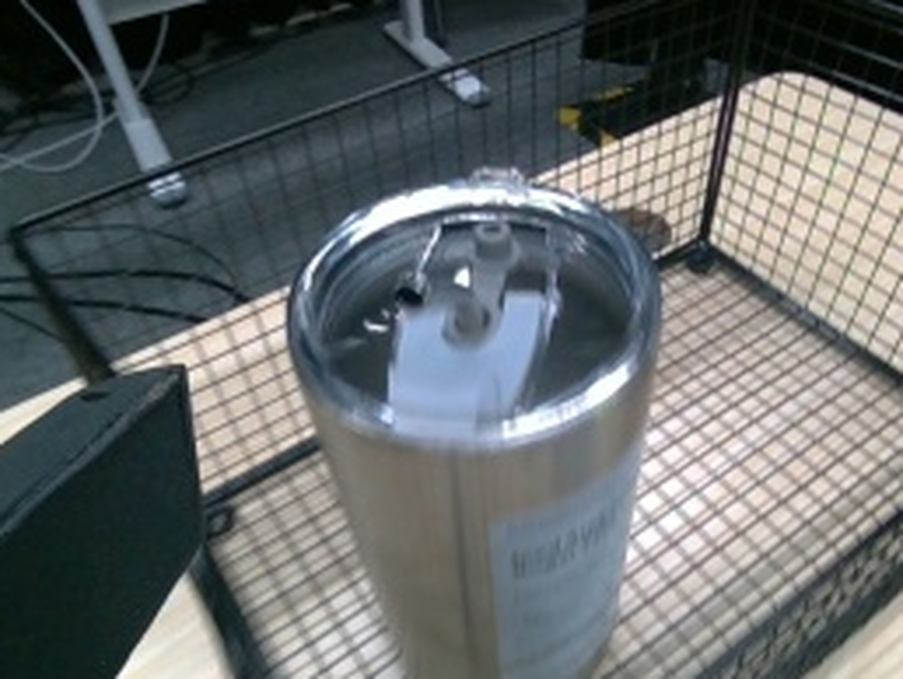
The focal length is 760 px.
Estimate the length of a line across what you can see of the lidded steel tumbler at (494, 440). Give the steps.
Physical size: about 7.6 cm
Endpoints: (342, 495), (649, 386)
Apparent size = sqrt((649 - 342)^2 + (495 - 386)^2) = 326 px
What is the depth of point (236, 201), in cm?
162.6
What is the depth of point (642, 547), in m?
0.319
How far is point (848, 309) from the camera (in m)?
0.424
